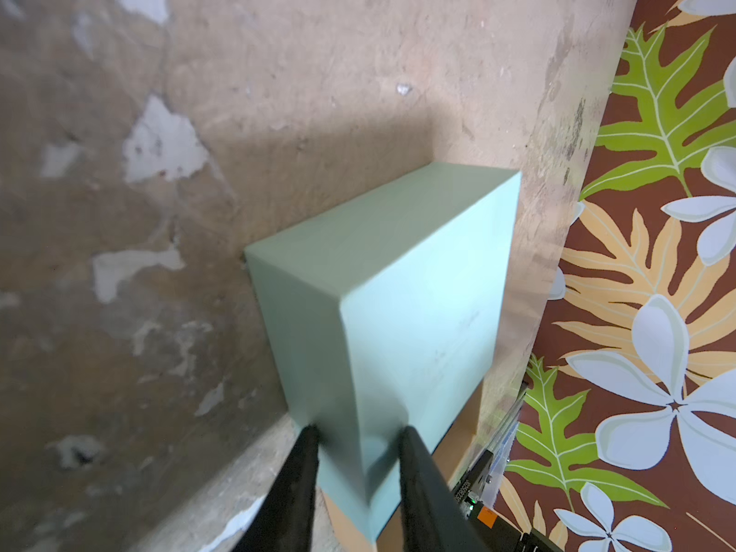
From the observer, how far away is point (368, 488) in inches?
3.41

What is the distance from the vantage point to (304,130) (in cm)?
8.1

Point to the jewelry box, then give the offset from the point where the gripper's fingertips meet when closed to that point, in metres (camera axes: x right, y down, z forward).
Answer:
(421, 295), offset (0.015, -0.045, -0.017)

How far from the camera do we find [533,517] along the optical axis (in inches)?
23.65

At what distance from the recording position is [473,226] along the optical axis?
9.2 centimetres

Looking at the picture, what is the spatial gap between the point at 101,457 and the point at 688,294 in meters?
0.64

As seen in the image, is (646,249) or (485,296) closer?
(485,296)

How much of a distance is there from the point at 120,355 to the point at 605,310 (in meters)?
0.63

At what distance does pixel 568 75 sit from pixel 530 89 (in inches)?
3.63

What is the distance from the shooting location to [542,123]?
0.24 metres

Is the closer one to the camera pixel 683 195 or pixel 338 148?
pixel 338 148

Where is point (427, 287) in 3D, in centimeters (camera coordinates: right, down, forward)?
(1.5, 0.3, 8.0)

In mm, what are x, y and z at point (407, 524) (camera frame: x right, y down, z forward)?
(10, 61, 82)

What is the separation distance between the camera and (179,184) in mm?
62

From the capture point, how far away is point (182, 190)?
63 millimetres

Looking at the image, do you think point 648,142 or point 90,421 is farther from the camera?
point 648,142

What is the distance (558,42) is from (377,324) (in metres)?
0.25

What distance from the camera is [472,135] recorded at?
6.05 inches
